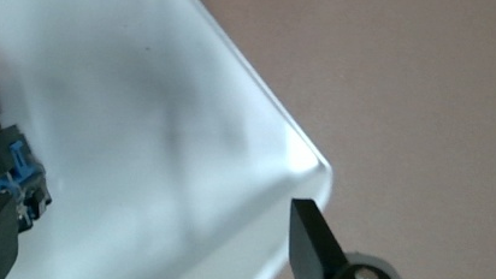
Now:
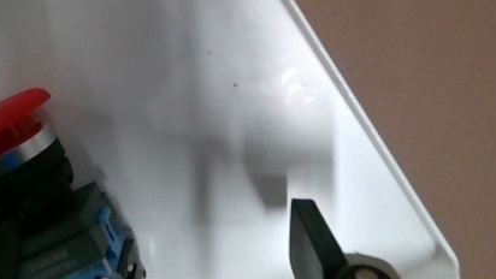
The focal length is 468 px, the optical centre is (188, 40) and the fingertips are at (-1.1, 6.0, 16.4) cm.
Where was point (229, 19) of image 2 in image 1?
[138, 1]
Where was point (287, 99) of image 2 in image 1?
[184, 55]
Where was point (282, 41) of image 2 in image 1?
[177, 12]
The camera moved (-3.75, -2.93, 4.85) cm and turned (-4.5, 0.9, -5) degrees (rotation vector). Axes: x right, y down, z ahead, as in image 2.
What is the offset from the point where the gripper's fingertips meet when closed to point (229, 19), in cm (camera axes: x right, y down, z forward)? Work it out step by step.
Same point in image 1: (138, 1)
Lens distortion: small
With the camera's turn undone = (138, 1) rotated by (4.5, -0.9, 5) degrees = (135, -41)
Shift in x = 135 - 229 = -94 px
Pixels from centre = 135 - 188 = -53 px
Depth = (focal length * move right - pixels from centre * move ahead) / shift = (468 * (-3.75) - (-53) * 4.85) / (-94) = (-1755 - (-257.05)) / (-94) = -1497.95 / (-94) = 15.9 cm
Right of the camera = (x - centre x) * depth / focal length = (229 - 188) * 15.9 / 468 = 1.4 cm
Down from the camera = (y - centre y) * depth / focal length = (19 - 40) * 15.9 / 468 = -0.7 cm
Offset = (right, down, depth) - fingertips = (1.4, -0.7, 15.9) - (-1.1, 6.0, 16.4) = (2.5, -6.7, -0.5) cm
Would the fingertips close on that exact spot? no
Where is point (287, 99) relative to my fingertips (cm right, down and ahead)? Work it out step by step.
Same point in image 1: (184, 55)
Lens distortion: small
With the camera's turn undone = (184, 55) rotated by (4.5, -0.9, 5) degrees = (177, 18)
Shift in x = 177 - 287 = -110 px
Pixels from centre = 177 - 188 = -11 px
Depth = (focal length * move right - pixels from centre * move ahead) / shift = (468 * (-3.75) - (-11) * 4.85) / (-110) = (-1755 - (-53.35)) / (-110) = -1701.65 / (-110) = 15.5 cm
Right of the camera = (x - centre x) * depth / focal length = (287 - 188) * 15.5 / 468 = 3.3 cm
Down from the camera = (y - centre y) * depth / focal length = (99 - 40) * 15.5 / 468 = 2.0 cm
Offset = (right, down, depth) - fingertips = (3.3, 2.0, 15.5) - (-1.1, 6.0, 16.4) = (4.4, -4.0, -0.9) cm
Would the fingertips close on that exact spot? no
